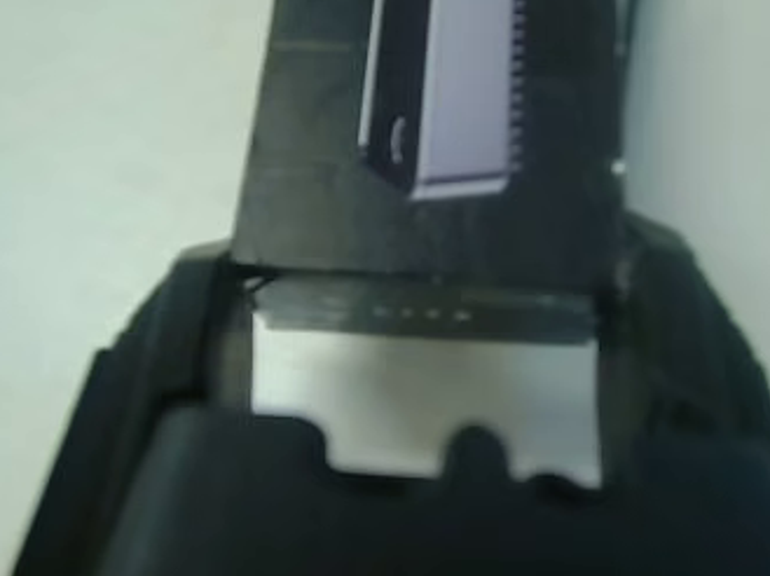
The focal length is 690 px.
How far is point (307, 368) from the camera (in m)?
0.14
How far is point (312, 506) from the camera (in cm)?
5.1
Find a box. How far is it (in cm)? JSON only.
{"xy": [438, 125], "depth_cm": 9.6}
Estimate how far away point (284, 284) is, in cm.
9.3
